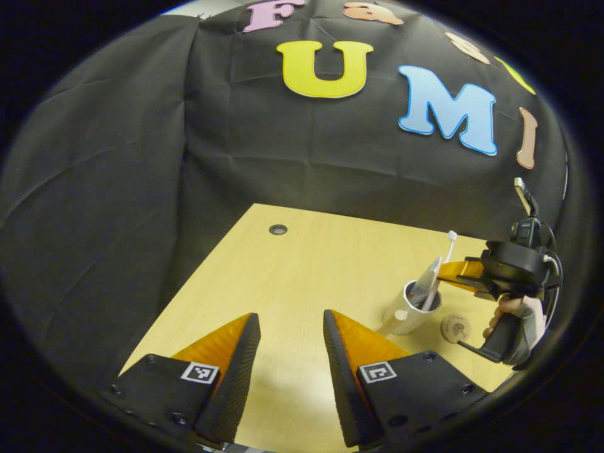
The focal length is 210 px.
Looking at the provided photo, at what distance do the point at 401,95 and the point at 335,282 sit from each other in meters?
0.676

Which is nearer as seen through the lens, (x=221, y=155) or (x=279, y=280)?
(x=279, y=280)

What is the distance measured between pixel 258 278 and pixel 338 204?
0.424 meters

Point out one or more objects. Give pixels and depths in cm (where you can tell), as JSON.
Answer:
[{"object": "round brown coaster", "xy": [455, 328]}, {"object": "white toothbrush", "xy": [453, 236]}, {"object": "wooden desktop", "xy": [300, 270], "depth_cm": 52.5}, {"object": "white cup", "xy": [404, 314]}, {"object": "toothpaste tube", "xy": [426, 282]}]

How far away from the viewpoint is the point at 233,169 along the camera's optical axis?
2.478 feet

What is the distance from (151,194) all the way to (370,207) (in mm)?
872

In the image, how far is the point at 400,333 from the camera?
337 millimetres

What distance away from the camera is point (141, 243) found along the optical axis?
0.634m

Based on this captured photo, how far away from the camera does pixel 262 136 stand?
652 mm

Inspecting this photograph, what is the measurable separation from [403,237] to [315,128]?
549mm

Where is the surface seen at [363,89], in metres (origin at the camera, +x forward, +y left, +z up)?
(0.473, -0.205, 0.491)

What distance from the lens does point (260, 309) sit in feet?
1.326

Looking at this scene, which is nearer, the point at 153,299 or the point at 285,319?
the point at 285,319

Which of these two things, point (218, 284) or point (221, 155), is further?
point (221, 155)

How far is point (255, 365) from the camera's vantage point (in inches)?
10.96

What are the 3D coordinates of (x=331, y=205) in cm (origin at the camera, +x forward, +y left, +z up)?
(74.5, -11.0, 9.0)

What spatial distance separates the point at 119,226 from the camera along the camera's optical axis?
20.31 inches

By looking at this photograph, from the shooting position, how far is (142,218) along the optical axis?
62.5 centimetres
